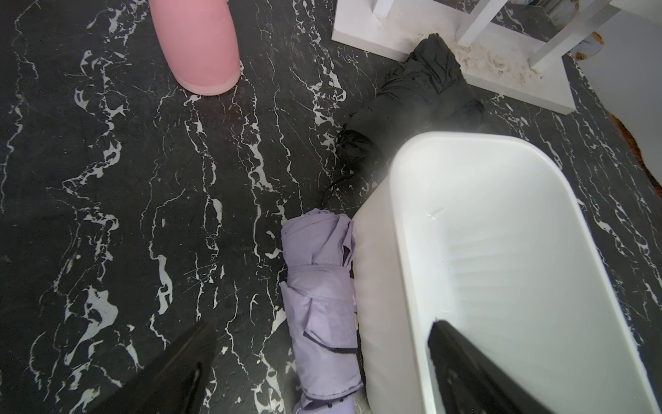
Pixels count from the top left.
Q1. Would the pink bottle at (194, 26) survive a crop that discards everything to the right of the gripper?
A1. Yes.

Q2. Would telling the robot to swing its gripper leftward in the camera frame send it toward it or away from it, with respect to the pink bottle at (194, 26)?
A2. Toward it.

